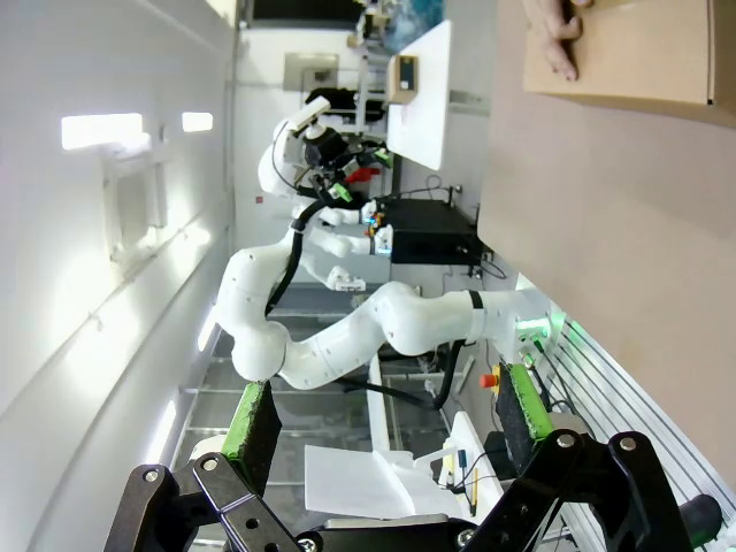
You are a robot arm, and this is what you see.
Checking: how far is the spot at pixel (8, 204) from the spot at pixel (20, 344), in m?
approximately 0.59 metres
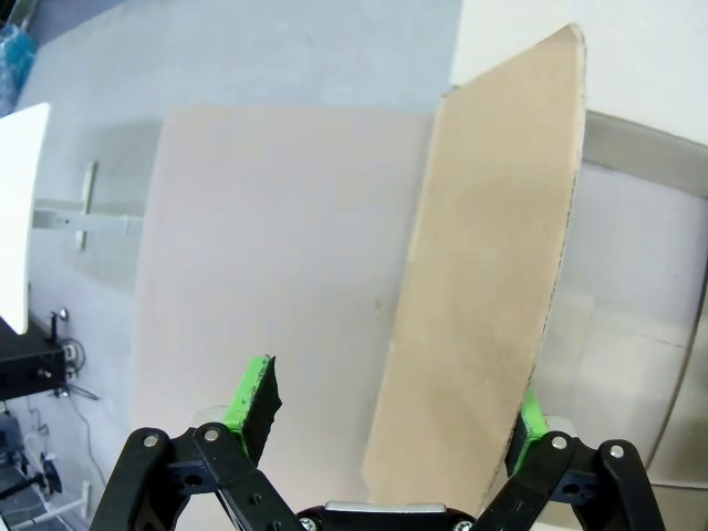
Checking: how far is the spot at pixel (248, 34) from the spot at pixel (563, 208), in m?
approximately 1.65 metres
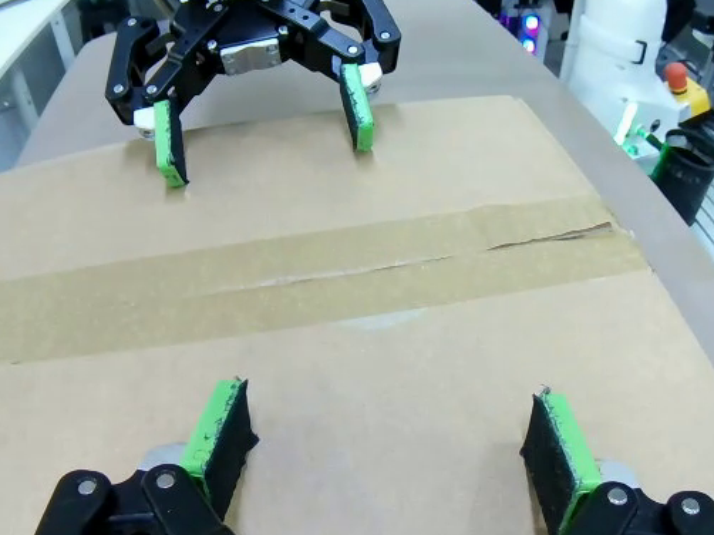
Checking: how far is the spot at pixel (441, 406) from the spot at pixel (451, 300), in m?
approximately 0.04 metres
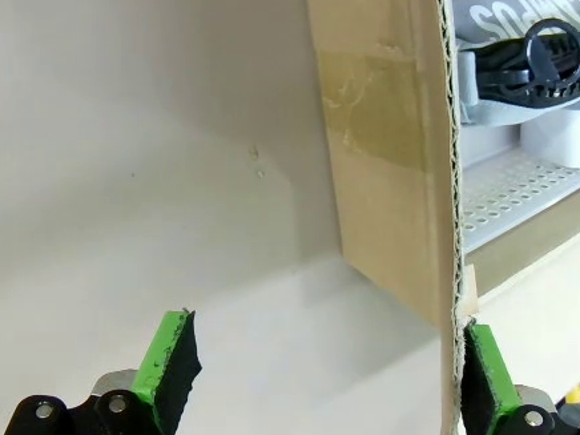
Checking: how far is the spot at pixel (146, 266) from the spot at pixel (284, 57), in m?
approximately 0.15 metres
